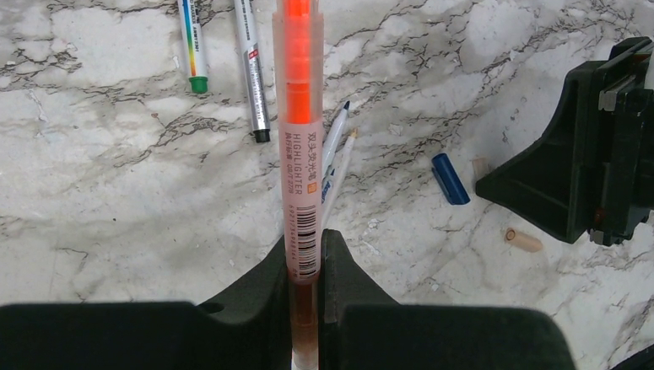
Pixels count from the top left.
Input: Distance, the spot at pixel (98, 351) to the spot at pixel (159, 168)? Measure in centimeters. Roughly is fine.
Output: 20 cm or so.
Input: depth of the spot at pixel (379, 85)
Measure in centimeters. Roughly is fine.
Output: Its depth is about 26 cm.
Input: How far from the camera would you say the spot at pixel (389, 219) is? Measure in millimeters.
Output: Around 262 mm.
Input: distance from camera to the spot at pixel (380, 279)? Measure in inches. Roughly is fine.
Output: Close to 10 in.
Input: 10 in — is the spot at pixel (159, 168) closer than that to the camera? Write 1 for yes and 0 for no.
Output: 1
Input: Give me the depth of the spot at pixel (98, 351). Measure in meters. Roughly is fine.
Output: It's roughly 0.03 m from the lens.
